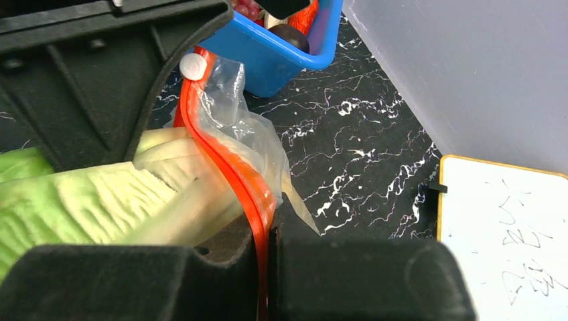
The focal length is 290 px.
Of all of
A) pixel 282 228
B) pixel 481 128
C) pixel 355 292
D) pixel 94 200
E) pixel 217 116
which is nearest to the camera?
pixel 355 292

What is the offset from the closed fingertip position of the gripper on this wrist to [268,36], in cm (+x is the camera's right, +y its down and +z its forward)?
(-0.9, -15.3, 16.1)

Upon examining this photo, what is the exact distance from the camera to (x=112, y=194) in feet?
0.403

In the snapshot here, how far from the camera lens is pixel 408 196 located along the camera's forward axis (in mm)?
504

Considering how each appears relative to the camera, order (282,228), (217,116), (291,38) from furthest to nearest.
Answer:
(291,38), (217,116), (282,228)

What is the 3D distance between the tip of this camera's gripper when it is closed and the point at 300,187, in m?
0.261

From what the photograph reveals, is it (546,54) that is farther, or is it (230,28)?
(546,54)

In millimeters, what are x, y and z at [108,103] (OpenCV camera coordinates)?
(-78, -27, 129)

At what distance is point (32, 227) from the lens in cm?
10.8

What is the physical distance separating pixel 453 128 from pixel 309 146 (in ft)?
1.145

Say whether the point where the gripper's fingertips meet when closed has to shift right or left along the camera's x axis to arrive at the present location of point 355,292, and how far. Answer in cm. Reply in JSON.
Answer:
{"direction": "right", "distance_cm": 1.6}

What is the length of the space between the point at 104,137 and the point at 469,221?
1.713 feet

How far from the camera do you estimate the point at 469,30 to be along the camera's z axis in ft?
1.686

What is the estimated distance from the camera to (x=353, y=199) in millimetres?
443

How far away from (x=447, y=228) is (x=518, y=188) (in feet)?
0.505

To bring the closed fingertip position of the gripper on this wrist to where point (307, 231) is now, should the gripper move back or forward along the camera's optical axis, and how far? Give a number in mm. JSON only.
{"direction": "back", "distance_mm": 57}

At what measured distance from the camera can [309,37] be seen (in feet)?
1.391

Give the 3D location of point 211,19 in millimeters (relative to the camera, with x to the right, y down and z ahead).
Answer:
(-35, -68, 137)

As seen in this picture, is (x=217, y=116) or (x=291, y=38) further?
(x=291, y=38)

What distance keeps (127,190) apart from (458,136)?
0.637 m

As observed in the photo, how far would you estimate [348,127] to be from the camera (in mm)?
503

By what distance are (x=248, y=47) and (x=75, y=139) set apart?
0.805 feet

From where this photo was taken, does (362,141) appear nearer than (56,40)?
No

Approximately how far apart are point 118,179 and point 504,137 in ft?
2.090

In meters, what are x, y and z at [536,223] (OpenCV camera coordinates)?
(0.399, 0.095, 0.453)

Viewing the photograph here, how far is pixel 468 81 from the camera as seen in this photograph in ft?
1.787

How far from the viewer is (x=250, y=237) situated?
3.56 inches
